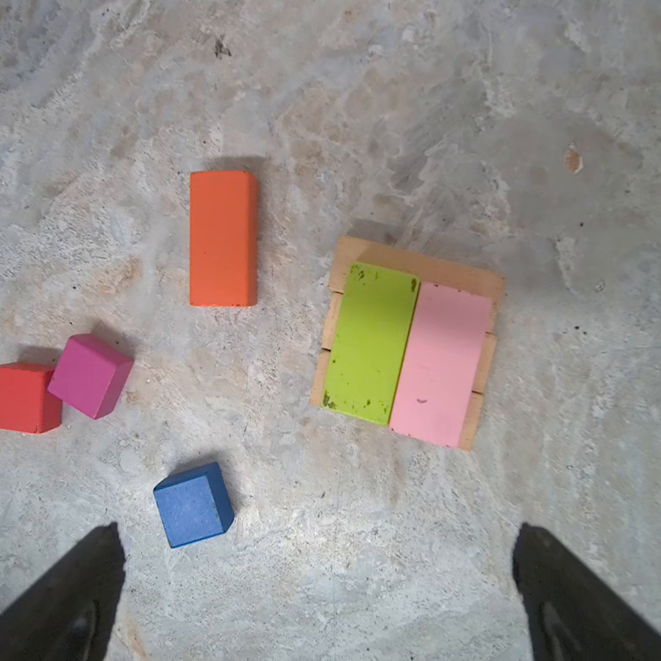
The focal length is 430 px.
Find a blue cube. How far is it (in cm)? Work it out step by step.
Pixel: (193, 504)
Endpoints: (160, 516), (228, 494)
Size in pixels = sqrt((228 - 160)**2 + (516 - 494)**2) = 71 px
Physical size ~ 3.4 cm
Depth = focal length * physical size / size in pixels = 430 * 3.4 / 71 = 20.6 cm
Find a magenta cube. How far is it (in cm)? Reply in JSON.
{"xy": [90, 376], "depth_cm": 21.7}
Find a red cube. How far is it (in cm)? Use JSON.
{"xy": [24, 398], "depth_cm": 22.3}
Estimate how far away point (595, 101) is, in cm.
19.3
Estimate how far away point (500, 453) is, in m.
0.203
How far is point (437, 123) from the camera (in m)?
0.204
